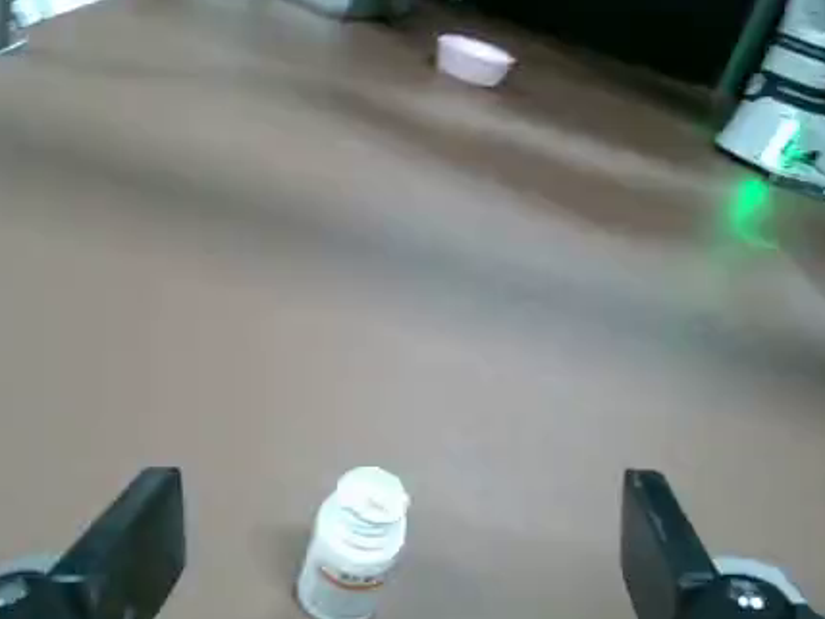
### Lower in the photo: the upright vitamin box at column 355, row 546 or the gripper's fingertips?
the upright vitamin box at column 355, row 546

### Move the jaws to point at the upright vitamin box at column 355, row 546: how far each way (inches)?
1.1 inches to the left; 2.9 inches down

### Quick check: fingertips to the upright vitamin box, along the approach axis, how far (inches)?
4.0 inches

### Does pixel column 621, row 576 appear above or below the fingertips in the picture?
below

